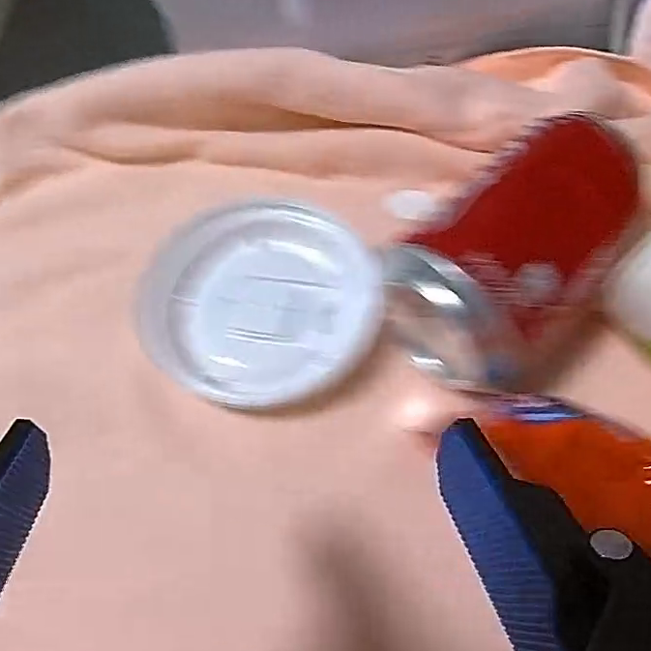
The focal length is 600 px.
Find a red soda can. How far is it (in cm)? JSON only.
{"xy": [522, 231], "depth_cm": 17.5}
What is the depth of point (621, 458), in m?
0.129
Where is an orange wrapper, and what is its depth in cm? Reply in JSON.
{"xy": [600, 482], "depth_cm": 12.8}
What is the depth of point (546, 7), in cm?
27.5
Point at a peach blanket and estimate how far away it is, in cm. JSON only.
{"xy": [221, 628], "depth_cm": 17.4}
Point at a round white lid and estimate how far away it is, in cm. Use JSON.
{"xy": [264, 304], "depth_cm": 24.3}
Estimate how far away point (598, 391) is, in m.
0.198
